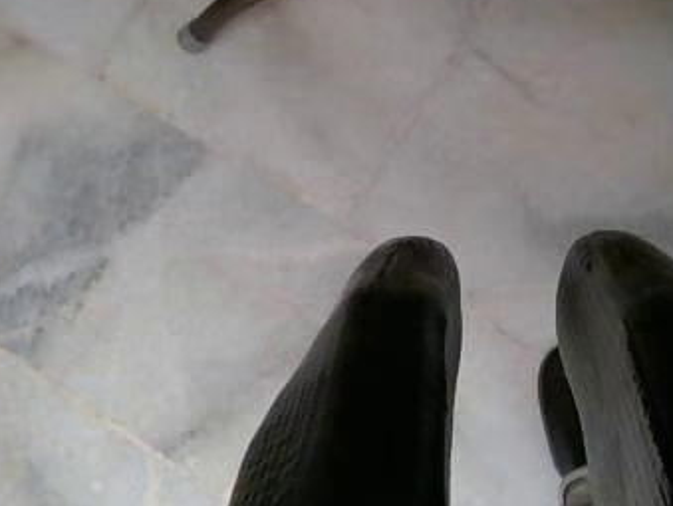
Looking at this photo, what's the depth of point [58, 102]? Answer in millimeters. Tell me briefly.
=> Depth: 748 millimeters.
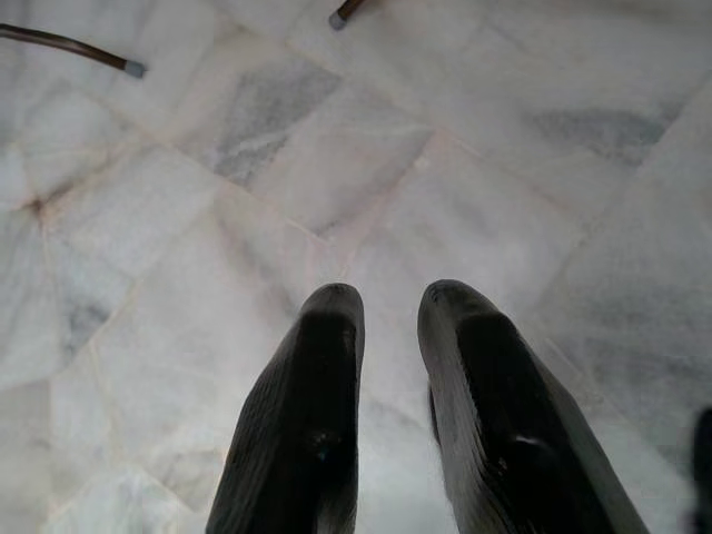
Looking at this photo, what's the depth of point [156, 27]? Answer in millimeters. Tell me briefly.
=> Depth: 818 millimeters.
